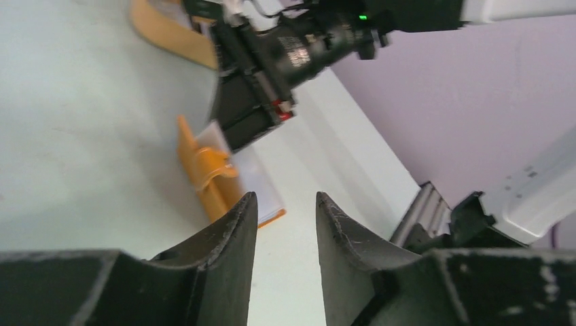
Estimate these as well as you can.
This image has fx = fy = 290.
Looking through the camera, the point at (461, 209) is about 15.5 inches away.
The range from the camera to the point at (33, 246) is 7.1 inches.
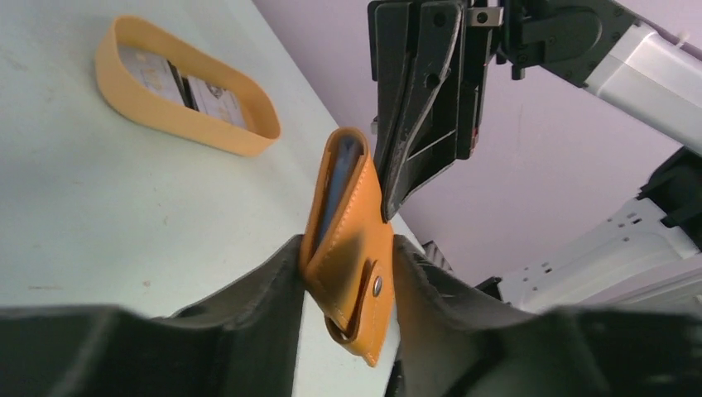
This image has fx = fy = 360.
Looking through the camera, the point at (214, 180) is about 14.2 inches away.
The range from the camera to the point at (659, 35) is 10.2 inches.
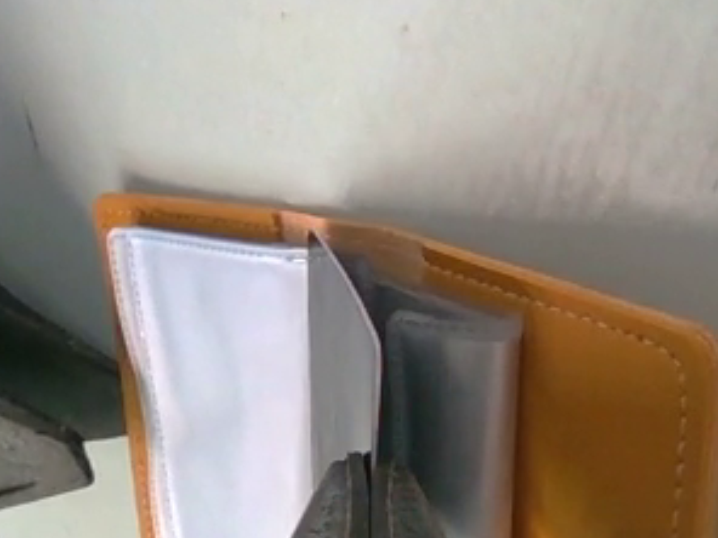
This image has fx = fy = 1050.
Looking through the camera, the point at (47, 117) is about 9.8 inches away.
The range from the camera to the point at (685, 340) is 5.4 inches.
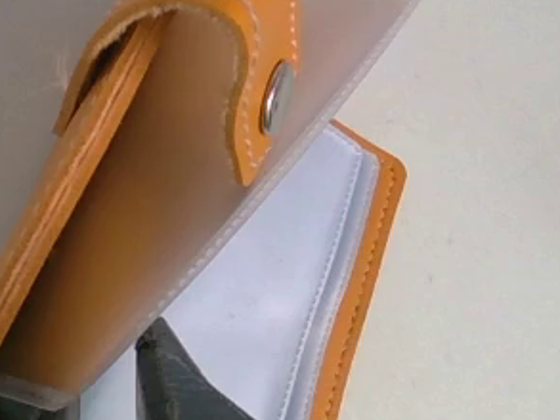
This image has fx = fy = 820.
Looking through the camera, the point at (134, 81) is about 4.0 inches away.
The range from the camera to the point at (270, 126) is 4.5 inches.
